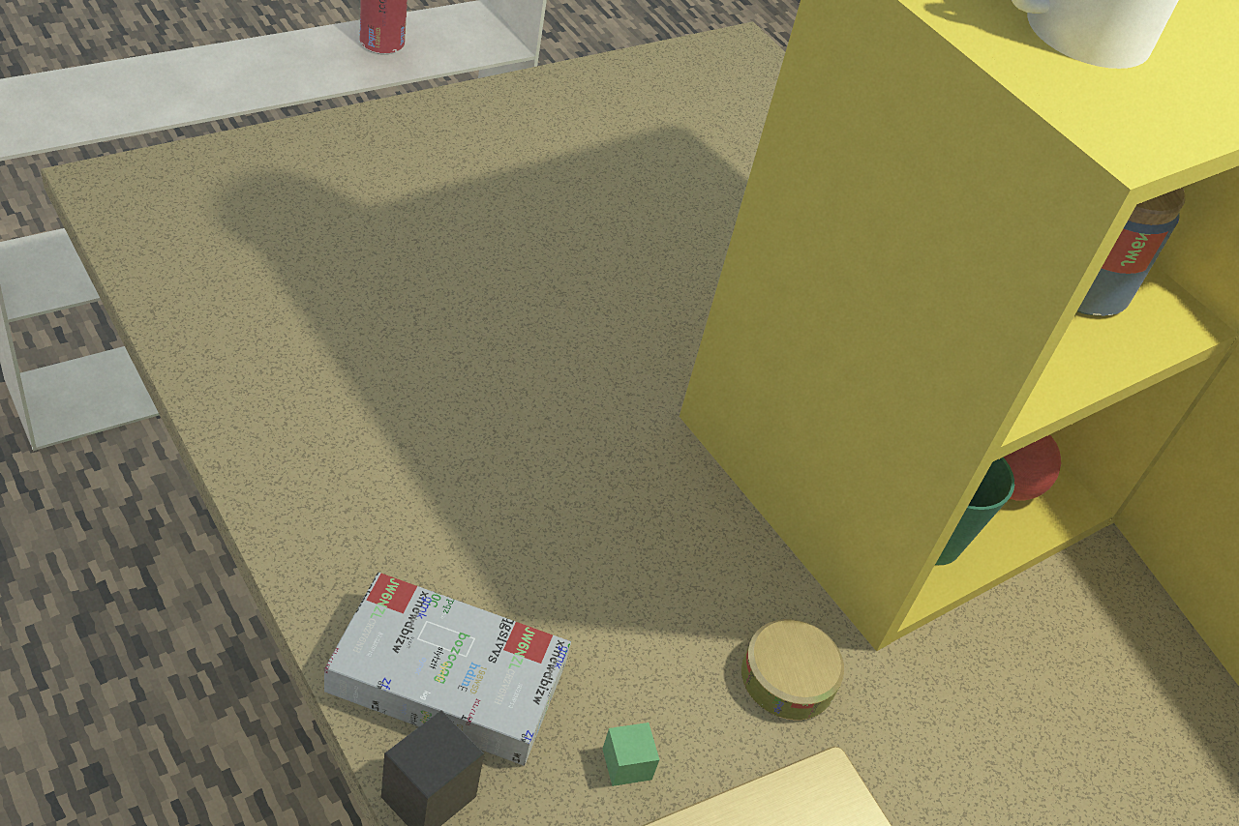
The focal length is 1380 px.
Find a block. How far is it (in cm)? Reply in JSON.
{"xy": [432, 773], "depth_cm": 102.3}
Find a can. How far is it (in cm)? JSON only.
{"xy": [792, 669], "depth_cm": 118.2}
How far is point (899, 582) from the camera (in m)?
1.19
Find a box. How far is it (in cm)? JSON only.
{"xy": [447, 665], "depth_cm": 112.6}
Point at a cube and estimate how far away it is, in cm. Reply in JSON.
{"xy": [630, 753], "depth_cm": 110.4}
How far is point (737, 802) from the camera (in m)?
1.11
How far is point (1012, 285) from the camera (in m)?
0.97
